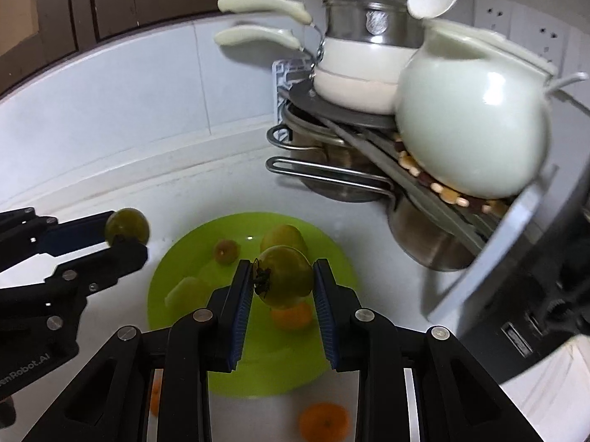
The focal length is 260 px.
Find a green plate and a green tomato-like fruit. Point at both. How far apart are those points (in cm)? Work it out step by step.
Green plate: at (279, 361), depth ≈ 19.6 cm
Green tomato-like fruit: at (282, 272), depth ≈ 10.5 cm
Difference across the image ≈ 11.5 cm
Depth difference = 19.6 − 10.5 = 9.1 cm
Total distance = √(difference across the image² + depth difference²) = √(11.5² + 9.1²) = 14.7 cm
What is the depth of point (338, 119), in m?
0.280
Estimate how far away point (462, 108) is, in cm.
13.4
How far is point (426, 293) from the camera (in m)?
0.249
